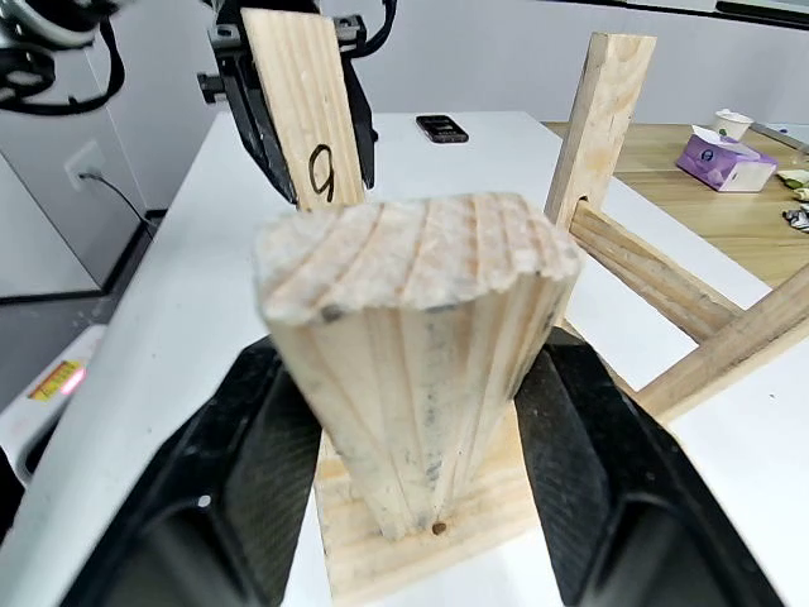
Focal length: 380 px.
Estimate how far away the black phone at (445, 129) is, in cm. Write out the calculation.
Real size ≈ 8.3 cm
Edge pixels: (421, 129), (463, 129)
Apparent size = 463 - 421 = 42 px
Depth = focal length · real size / apparent size = 380 · 8.3 / 42 = 75.1 cm
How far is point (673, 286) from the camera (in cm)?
17.5
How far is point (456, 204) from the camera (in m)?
0.072
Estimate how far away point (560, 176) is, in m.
0.215
